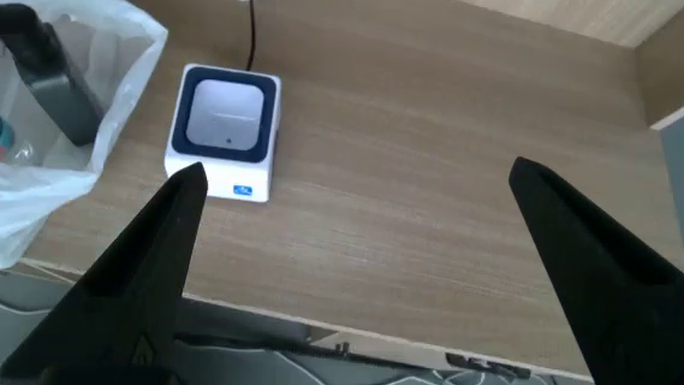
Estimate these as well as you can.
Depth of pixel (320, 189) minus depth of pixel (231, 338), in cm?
-65.5 cm

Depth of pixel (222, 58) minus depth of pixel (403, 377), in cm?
-67.4 cm

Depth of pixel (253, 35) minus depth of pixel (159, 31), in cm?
9.8 cm

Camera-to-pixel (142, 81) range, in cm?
35.2 cm

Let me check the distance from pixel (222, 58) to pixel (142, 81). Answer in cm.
12.2 cm

